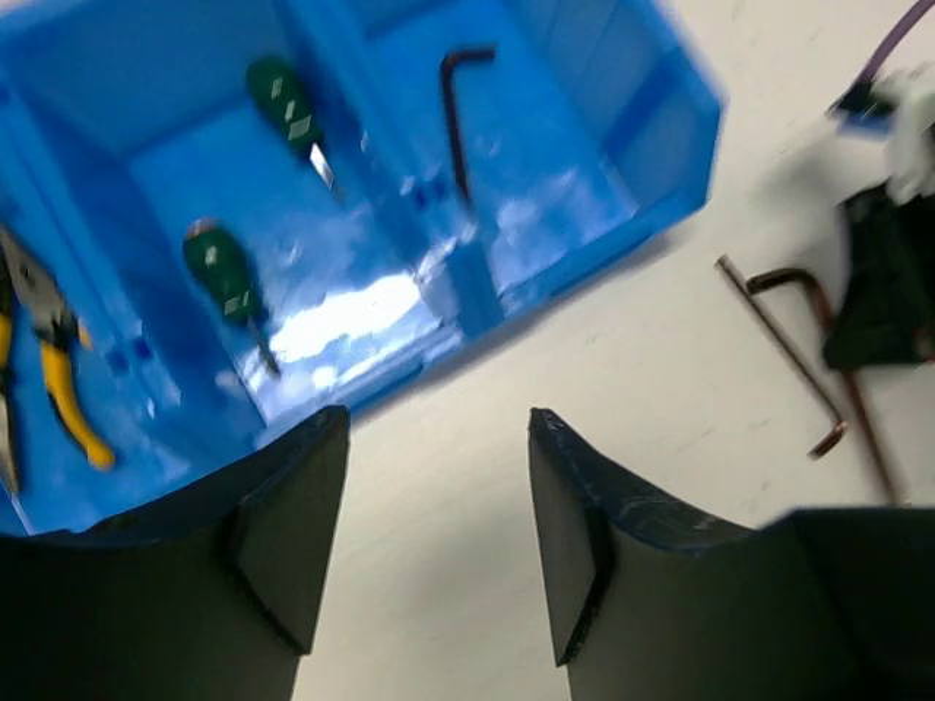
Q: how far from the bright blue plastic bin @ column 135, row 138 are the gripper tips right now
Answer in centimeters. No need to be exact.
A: 31 centimeters
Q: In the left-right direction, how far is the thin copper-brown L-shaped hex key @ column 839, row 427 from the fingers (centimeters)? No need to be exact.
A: right by 26 centimeters
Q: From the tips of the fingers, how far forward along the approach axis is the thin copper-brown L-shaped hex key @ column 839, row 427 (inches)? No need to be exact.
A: 5 inches
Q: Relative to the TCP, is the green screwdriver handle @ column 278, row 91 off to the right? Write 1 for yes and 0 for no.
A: 0
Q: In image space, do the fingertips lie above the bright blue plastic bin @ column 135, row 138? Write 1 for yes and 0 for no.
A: 0
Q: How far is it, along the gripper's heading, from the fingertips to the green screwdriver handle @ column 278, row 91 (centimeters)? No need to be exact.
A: 25 centimeters
